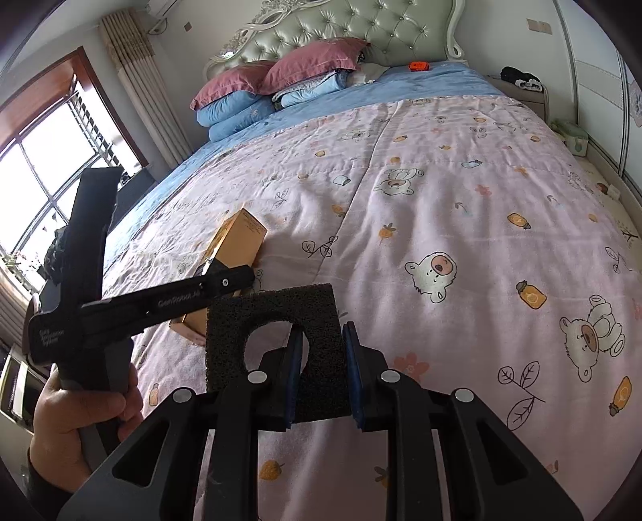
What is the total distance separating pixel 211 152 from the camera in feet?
3.90

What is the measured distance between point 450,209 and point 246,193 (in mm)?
312

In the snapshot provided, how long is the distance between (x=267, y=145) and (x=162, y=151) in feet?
5.96

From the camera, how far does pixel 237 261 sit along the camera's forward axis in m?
0.20

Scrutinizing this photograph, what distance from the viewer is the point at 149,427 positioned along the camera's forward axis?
48 mm

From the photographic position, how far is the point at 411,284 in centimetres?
15.1

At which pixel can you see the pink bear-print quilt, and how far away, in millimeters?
[460,224], 167 millimeters

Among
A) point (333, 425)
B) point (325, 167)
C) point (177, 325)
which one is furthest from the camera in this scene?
point (325, 167)

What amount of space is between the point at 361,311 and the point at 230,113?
5.400ft

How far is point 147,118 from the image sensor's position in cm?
142.1

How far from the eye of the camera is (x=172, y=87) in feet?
5.10

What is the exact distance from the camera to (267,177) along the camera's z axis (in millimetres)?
384

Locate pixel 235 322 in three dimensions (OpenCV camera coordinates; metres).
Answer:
(-0.040, 0.025, 0.112)

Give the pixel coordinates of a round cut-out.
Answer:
(274, 322)

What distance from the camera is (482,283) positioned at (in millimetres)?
130

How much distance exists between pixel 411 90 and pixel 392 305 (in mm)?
759

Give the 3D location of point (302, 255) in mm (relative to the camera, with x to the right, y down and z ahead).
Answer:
(-14, -12, 210)

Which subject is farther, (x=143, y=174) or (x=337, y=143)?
(x=143, y=174)

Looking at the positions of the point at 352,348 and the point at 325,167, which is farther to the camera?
the point at 325,167
